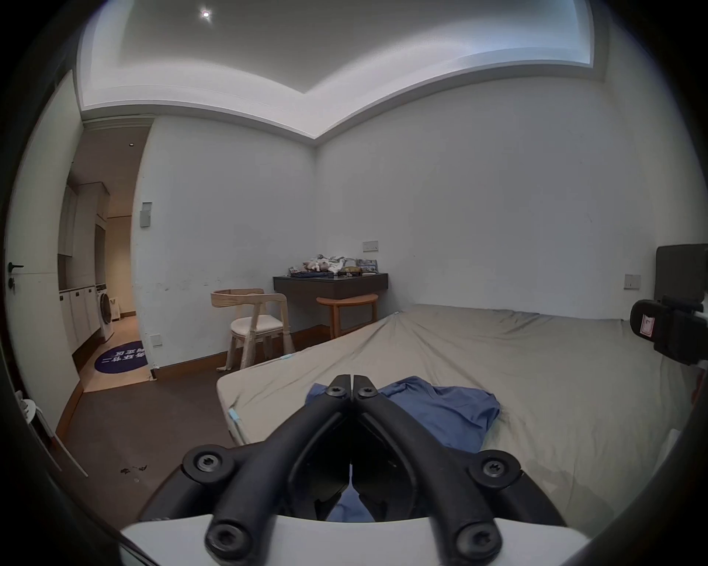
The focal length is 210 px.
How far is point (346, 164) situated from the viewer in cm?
198.1

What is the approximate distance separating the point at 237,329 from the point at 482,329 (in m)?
1.50

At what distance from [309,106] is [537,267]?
2590mm

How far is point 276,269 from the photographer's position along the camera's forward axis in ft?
6.60

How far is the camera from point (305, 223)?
2254mm

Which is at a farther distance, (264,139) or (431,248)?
(264,139)

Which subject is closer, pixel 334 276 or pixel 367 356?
pixel 367 356

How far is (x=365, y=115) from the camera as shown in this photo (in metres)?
1.67

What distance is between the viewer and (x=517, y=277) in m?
1.14

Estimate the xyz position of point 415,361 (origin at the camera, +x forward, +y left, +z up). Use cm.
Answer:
(70.6, -22.2, -28.0)

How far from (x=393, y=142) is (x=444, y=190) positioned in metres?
0.70

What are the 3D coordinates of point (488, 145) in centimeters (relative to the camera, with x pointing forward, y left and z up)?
(110.3, -97.8, 101.0)

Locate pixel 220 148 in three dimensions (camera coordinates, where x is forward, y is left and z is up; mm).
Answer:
(1446, 1268, 1288)

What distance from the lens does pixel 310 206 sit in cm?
228.0

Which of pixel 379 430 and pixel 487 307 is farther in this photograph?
pixel 487 307

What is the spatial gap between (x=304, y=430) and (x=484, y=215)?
5.200 feet

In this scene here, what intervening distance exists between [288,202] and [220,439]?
2145 millimetres

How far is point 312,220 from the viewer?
2.32 m

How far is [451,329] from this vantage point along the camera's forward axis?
100.7cm

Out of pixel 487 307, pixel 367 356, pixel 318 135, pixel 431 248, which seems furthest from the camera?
pixel 318 135

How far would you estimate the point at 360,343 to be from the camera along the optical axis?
0.91m

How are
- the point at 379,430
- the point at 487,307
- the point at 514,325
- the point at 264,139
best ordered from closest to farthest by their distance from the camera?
the point at 379,430 < the point at 514,325 < the point at 487,307 < the point at 264,139

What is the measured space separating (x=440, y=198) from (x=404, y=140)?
660 millimetres
